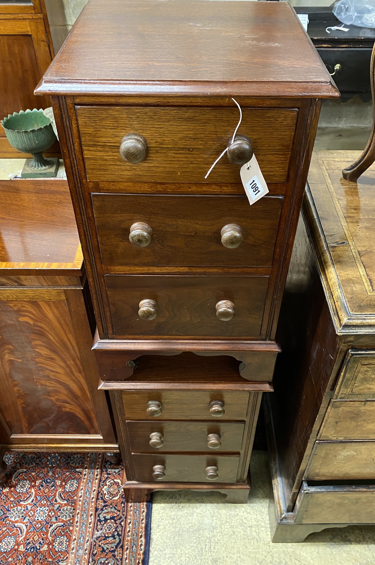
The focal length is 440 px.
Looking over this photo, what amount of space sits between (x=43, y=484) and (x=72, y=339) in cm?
59

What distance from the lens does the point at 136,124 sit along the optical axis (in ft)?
1.94

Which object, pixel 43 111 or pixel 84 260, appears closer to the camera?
pixel 84 260

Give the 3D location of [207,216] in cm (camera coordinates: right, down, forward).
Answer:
(3, -11, 70)

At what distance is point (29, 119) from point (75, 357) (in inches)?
54.0

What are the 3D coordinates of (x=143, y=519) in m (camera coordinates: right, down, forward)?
(-0.12, 0.68, 1.24)

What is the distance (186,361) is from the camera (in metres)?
1.04

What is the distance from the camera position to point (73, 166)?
64 cm

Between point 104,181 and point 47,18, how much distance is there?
1.52 metres

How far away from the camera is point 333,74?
65.0 inches

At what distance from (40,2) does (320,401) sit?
180 cm

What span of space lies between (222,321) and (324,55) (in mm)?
1295

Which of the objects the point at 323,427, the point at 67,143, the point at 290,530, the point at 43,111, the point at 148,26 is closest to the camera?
the point at 67,143

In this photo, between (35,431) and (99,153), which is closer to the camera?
(99,153)

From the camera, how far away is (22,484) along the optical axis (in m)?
1.32

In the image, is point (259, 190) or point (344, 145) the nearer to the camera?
point (259, 190)

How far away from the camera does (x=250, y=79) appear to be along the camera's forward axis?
58cm

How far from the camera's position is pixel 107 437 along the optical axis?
125 centimetres

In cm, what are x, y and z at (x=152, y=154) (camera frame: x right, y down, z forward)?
(-5, -18, 62)

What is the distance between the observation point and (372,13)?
67.3 inches

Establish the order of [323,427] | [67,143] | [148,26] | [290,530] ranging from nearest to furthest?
[67,143] < [148,26] < [323,427] < [290,530]

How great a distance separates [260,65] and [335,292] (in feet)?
1.29

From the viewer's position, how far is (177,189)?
664mm
